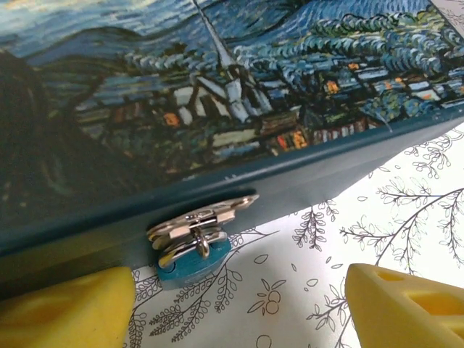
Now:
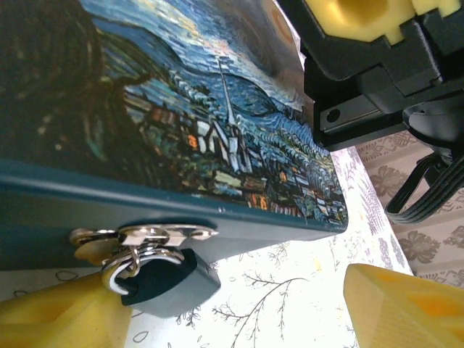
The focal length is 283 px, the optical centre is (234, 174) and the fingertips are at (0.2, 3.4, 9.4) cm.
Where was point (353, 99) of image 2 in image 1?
out of view
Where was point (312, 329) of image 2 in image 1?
out of view
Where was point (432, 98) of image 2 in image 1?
out of view
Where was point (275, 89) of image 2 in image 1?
out of view
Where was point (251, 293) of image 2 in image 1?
[395, 211]
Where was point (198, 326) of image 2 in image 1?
[324, 248]
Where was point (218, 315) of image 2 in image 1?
[349, 236]
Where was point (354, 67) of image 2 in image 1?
out of view
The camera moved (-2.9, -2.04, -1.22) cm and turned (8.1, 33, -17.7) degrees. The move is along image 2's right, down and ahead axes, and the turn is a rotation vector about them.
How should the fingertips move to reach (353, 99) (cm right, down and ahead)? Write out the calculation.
Match in image 1: out of view, so can't triangulate
Depth: about 10.8 cm
Right of the camera = (x - centre x) * depth / focal length = (353 - 234) * 10.8 / 283 = 4.5 cm
Down from the camera = (y - centre y) * depth / focal length = (99 - 174) * 10.8 / 283 = -2.9 cm
Offset = (right, down, depth) - fingertips = (4.5, -2.9, 10.8) - (0.2, 3.4, 9.4) = (4.3, -6.3, 1.4) cm
Would closing now pinch that exact spot? no
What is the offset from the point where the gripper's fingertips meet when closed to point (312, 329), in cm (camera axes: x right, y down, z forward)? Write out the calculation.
Match in image 1: out of view, so can't triangulate
Depth: about 20.1 cm
Right of the camera = (x - centre x) * depth / focal length = (312 - 234) * 20.1 / 283 = 5.5 cm
Down from the camera = (y - centre y) * depth / focal length = (329 - 174) * 20.1 / 283 = 11.0 cm
Offset = (right, down, depth) - fingertips = (5.5, 11.0, 20.1) - (0.2, 3.4, 9.4) = (5.3, 7.6, 10.7) cm
Would closing now pinch that exact spot? no
